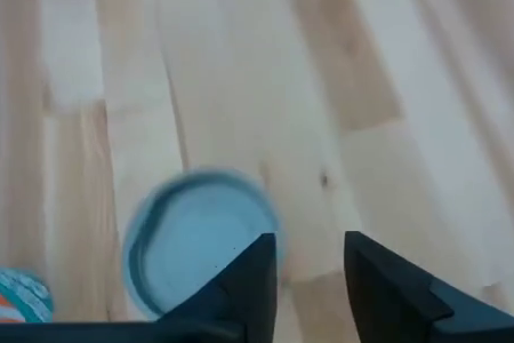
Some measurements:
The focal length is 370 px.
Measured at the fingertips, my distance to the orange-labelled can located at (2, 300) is 152 mm.
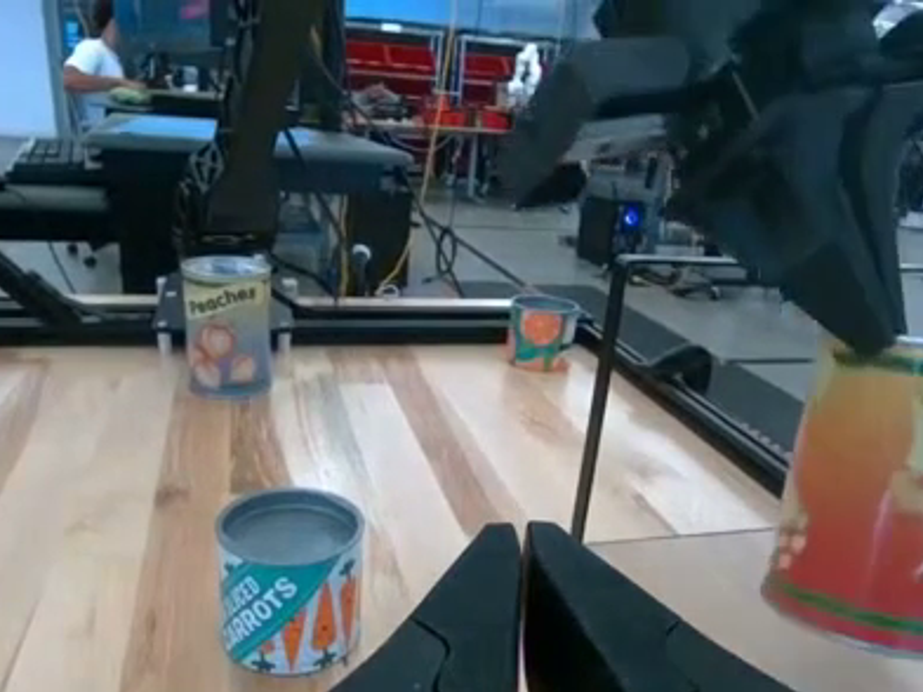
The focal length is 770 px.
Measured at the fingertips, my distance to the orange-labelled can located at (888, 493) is 184 mm.
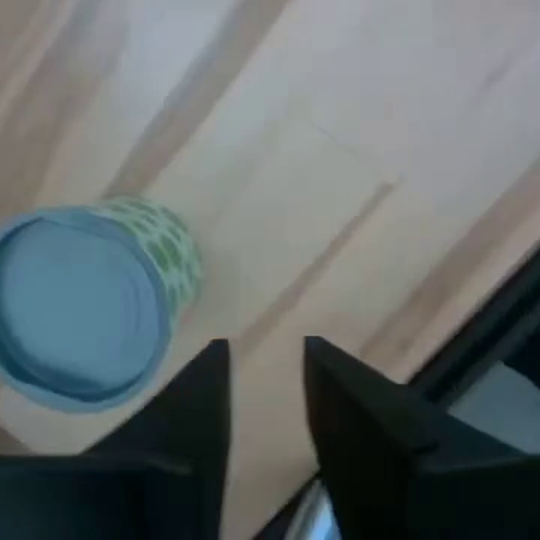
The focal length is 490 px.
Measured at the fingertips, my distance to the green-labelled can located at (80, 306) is 70 mm.
